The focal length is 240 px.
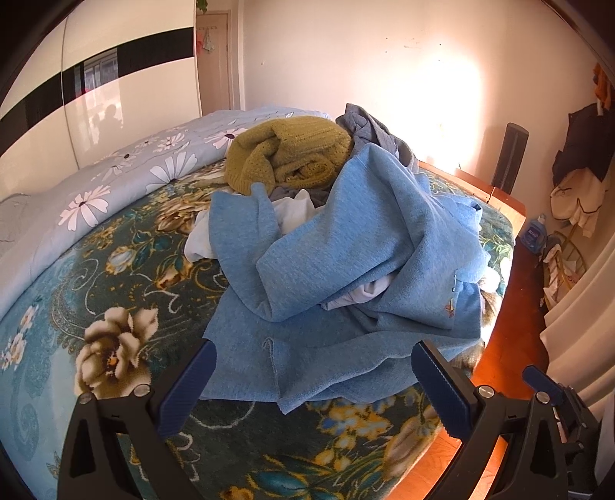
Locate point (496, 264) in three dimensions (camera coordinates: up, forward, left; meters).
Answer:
(0.009, 0.298, -0.301)

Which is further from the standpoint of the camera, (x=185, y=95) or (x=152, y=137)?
(x=185, y=95)

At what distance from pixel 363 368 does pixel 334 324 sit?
7.3 centimetres

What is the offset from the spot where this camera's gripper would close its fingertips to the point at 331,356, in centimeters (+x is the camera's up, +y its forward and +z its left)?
(-3.8, 5.9, -1.8)

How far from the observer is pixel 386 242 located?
7.93 inches

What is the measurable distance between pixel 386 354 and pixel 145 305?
0.298 metres

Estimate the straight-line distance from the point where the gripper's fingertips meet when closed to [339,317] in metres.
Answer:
0.111

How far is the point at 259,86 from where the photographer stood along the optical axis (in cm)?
235.5

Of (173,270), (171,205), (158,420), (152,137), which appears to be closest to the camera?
(158,420)

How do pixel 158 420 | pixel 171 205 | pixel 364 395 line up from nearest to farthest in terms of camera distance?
1. pixel 158 420
2. pixel 364 395
3. pixel 171 205

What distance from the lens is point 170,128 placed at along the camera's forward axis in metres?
1.063

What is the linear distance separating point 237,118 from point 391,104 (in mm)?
1385

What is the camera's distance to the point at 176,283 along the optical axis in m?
0.289

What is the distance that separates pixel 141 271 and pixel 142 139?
131.2cm

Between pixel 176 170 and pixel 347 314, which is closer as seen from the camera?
pixel 347 314

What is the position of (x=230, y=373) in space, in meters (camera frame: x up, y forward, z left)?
(-0.098, 0.201, 0.077)

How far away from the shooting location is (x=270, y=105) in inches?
96.00

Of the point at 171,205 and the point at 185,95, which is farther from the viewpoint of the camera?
the point at 185,95

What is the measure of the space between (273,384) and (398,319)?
130 millimetres

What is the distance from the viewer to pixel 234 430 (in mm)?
171

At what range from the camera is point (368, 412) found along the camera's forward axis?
18.6 cm

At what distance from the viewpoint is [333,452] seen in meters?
0.160

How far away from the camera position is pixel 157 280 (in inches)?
11.51

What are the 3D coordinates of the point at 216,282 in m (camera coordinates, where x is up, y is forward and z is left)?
(-0.016, 0.290, 0.123)

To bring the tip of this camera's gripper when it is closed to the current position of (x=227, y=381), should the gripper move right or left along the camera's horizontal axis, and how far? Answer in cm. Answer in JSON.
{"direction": "left", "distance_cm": 7.8}

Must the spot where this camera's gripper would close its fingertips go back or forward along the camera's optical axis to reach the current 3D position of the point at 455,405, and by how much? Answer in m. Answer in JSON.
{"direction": "back", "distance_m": 0.068}

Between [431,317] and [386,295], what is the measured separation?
53 mm
